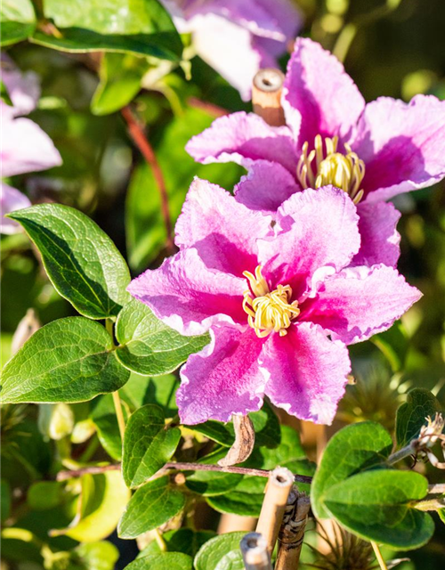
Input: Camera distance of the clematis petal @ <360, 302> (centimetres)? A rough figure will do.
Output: 41 centimetres
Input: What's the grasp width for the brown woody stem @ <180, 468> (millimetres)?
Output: 3 millimetres
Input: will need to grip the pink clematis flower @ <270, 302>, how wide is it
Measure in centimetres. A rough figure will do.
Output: 9 centimetres
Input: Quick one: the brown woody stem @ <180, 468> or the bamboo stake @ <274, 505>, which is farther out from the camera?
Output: the brown woody stem
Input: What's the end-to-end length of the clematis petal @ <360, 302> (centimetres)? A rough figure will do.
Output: 5 centimetres
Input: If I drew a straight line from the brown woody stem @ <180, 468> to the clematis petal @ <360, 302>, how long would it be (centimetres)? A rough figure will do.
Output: 10 centimetres
